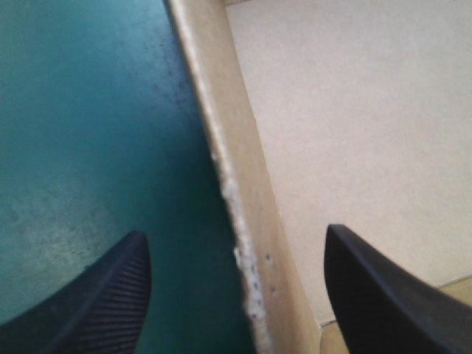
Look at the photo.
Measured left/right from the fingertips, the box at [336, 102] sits 54mm right.
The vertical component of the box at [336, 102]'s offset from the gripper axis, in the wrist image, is 31mm up.
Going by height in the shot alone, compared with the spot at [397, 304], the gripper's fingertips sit higher.
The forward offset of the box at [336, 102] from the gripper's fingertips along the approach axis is 89mm.
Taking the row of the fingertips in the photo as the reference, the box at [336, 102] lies above it.
